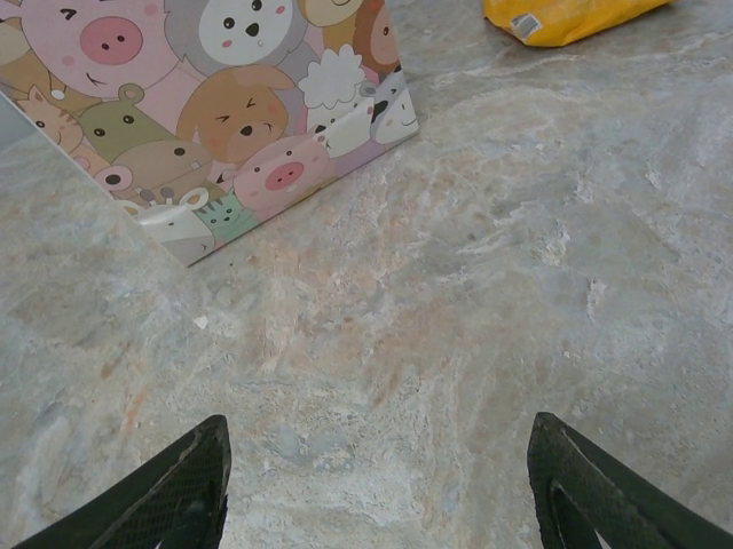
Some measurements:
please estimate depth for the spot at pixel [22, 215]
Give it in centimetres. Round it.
43 cm
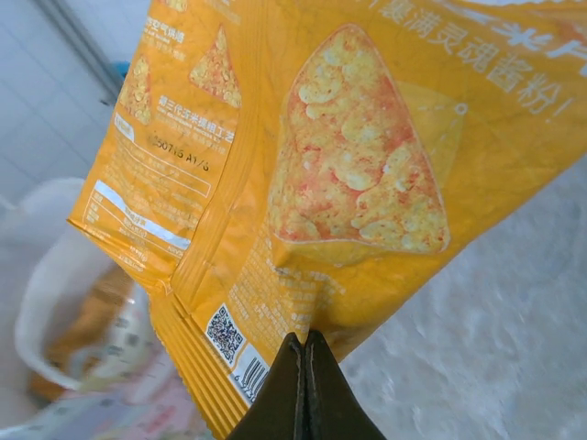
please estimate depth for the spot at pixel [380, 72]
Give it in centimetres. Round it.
8 cm
